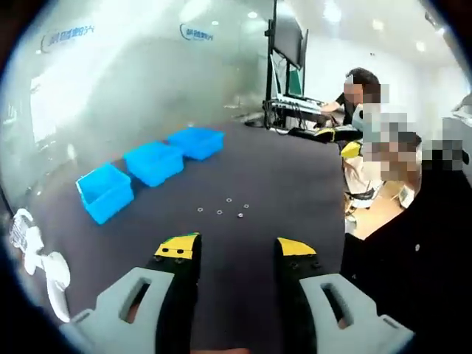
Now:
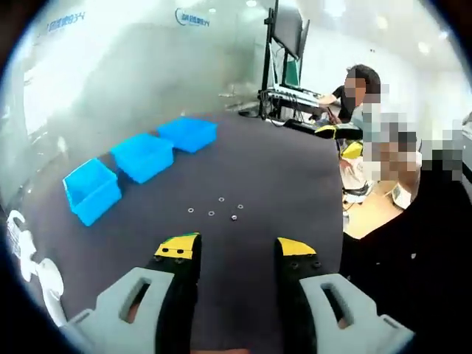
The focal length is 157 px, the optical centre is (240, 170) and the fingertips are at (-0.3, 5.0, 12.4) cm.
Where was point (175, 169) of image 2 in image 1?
[185, 175]
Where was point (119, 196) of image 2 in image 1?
[131, 197]
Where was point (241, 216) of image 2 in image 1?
[246, 215]
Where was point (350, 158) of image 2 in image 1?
[348, 157]
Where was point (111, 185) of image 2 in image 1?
[124, 187]
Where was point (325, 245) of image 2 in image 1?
[326, 246]
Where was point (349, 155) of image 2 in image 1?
[346, 155]
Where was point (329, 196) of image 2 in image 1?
[329, 198]
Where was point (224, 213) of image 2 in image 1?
[231, 212]
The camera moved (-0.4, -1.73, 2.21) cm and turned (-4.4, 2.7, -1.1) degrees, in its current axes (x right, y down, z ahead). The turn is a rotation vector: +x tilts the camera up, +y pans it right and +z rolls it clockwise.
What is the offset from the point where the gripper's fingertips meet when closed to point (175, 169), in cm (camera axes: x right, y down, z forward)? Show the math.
Match in image 1: (185, 175)
Lens distortion: small
With the camera's turn undone = (185, 175) rotated by (4.4, -2.7, 1.1) degrees = (177, 162)
Disparity in y = 162 - 169 = -7 px, too small to triangulate
Depth by eye ≈ 34.2 cm
Right of the camera ≈ -15.0 cm
Down from the camera ≈ -0.1 cm
Offset = (right, down, depth) - fingertips = (-15.0, -0.1, 34.2) - (-0.3, 5.0, 12.4) = (-14.7, -5.1, 21.8) cm
Would the fingertips close on that exact spot? no
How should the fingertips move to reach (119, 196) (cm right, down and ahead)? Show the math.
Match in image 1: (131, 197)
Lens distortion: noticeable, but triangulation still works here
With the camera's turn undone = (131, 197) rotated by (4.4, -2.7, 1.1) degrees = (120, 183)
Disparity in y = 183 - 196 = -13 px
Pixels from centre = 183 - 170 = 13 px
Depth = (focal length * move down - pixels from centre * move ahead) / disparity = (157 * (-1.73) - 13 * 2.21) / (-13) = (-271.61 - 28.73) / (-13) = -300.34 / (-13) = 23.1 cm
Right of the camera ≈ -23.4 cm
Down from the camera ≈ 5.1 cm
Offset = (right, down, depth) - fingertips = (-23.4, 5.1, 23.1) - (-0.3, 5.0, 12.4) = (-23.1, 0.1, 10.7) cm
Would the fingertips close on that exact spot? no
